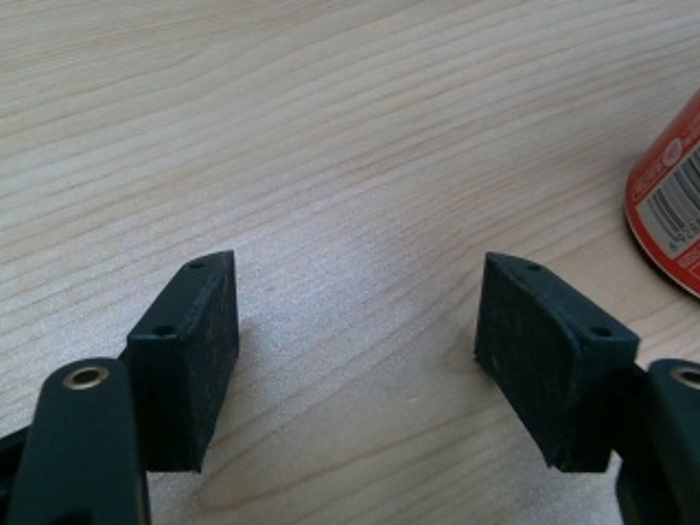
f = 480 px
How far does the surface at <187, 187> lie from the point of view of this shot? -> Roughly 129 mm.
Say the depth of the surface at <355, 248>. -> The surface at <355, 248> sits about 123 mm away.
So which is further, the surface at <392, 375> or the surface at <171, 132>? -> The more distant is the surface at <171, 132>.
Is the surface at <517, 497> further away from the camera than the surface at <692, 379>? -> yes
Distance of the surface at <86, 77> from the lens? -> I'd estimate 149 mm.
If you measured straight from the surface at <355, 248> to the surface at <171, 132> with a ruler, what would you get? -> Around 67 mm, point to point.
